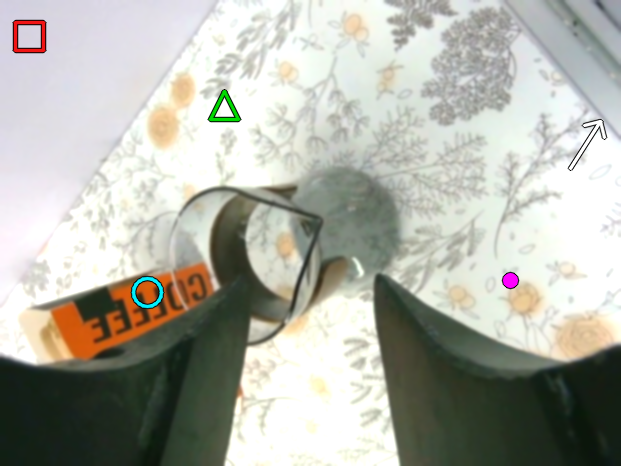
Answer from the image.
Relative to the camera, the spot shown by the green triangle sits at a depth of thirty-one centimetres.
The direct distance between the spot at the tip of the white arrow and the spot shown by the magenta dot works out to ten centimetres.
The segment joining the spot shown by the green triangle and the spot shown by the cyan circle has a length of sixteen centimetres.
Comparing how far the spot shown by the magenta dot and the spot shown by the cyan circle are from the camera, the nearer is the spot shown by the magenta dot.
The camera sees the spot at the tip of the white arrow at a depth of twenty centimetres.
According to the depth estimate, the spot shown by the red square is twenty-four centimetres from the camera.
